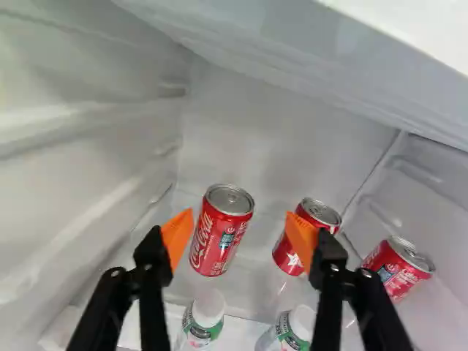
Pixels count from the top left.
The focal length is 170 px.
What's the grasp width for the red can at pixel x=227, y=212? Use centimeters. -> For the red can at pixel x=227, y=212, the width is 5.0 cm.
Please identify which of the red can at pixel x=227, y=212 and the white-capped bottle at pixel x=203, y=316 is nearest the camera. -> Between the red can at pixel x=227, y=212 and the white-capped bottle at pixel x=203, y=316, the lens is nearest to the red can.
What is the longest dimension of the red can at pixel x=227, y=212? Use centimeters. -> Judging from the image, the red can at pixel x=227, y=212 is about 11.2 cm long.
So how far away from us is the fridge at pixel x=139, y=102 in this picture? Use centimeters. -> The scene depth at the fridge at pixel x=139, y=102 is 16.6 cm.
